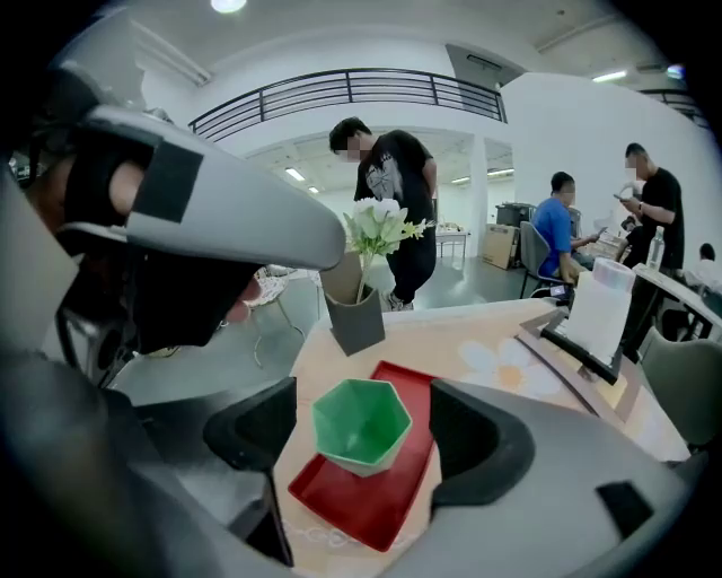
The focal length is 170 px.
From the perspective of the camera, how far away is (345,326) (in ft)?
0.87

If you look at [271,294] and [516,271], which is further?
[516,271]

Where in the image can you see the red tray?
(388,501)

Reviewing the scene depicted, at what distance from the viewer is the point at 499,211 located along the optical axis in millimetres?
2185

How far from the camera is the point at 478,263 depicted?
2.53 m

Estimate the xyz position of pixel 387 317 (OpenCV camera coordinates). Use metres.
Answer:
(0.057, 0.053, 0.370)

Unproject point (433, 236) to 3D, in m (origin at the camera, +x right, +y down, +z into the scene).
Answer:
(0.449, -0.356, 0.980)

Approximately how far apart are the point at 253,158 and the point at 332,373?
357.3 cm

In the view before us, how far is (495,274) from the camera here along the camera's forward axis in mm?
2034

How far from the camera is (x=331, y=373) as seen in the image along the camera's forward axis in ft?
0.81

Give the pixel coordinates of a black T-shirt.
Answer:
(388,169)

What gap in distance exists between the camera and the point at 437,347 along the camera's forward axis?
0.893 feet

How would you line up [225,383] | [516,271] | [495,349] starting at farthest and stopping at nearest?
[516,271] > [225,383] > [495,349]

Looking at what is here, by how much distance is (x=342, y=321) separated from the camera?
26.0 cm

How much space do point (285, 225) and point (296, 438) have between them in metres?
0.22

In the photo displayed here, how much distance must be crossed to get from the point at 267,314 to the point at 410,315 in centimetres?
188.1

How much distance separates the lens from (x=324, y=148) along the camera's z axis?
2472 millimetres

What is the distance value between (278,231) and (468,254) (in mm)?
3627

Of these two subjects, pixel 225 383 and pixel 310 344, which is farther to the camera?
pixel 225 383

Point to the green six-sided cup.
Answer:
[362, 425]
